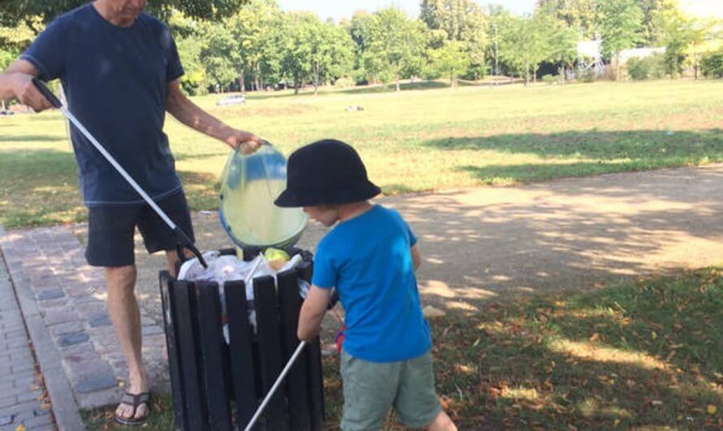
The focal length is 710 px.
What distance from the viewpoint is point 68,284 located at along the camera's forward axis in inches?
241

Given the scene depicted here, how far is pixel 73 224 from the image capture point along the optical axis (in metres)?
9.17

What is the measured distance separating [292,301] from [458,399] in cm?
117

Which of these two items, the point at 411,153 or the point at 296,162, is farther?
the point at 411,153

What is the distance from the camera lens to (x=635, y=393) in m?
3.60

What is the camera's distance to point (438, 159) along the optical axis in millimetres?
14797

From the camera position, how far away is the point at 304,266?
3098 millimetres

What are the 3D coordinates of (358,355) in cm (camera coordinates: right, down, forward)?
(-1, 50, 251)

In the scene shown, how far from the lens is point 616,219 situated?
7.88m

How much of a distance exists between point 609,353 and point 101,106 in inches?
120

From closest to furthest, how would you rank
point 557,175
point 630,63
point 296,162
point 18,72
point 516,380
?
point 296,162
point 18,72
point 516,380
point 557,175
point 630,63

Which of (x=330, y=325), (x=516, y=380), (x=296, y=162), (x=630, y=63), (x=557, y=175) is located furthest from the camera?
(x=630, y=63)

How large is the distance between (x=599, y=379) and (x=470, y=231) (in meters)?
4.01

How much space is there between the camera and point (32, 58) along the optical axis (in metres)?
3.09

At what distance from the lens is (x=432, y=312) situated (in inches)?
197

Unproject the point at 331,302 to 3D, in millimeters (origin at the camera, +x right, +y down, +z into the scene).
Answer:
(-112, 319, 2615)

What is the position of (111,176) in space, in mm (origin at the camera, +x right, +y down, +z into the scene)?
(-1163, -180, 3299)

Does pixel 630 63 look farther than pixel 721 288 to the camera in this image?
Yes

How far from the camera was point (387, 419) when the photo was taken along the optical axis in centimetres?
340

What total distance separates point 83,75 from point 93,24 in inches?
9.3

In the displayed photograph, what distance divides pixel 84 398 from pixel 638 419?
9.26 feet

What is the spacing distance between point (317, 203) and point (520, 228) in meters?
5.58
